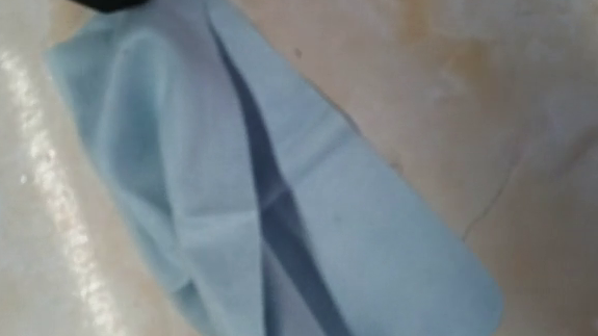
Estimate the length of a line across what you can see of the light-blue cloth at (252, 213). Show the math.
Physical span ≈ 6.3 cm
Edges: (169, 291), (350, 124)
Span in pixels = √((350 - 169)² + (291 - 124)²) = 246 px
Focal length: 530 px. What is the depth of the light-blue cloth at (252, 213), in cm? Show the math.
Distance from the camera = focal length × physical span / span in pixels = 530 × 6.3 / 246 = 13.6 cm
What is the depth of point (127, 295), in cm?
13.0
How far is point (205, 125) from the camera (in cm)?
11.9
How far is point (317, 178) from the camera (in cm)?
13.3
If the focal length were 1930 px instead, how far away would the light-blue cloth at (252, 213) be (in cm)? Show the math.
Distance from the camera = focal length × physical span / span in pixels = 1930 × 6.3 / 246 = 49.4 cm
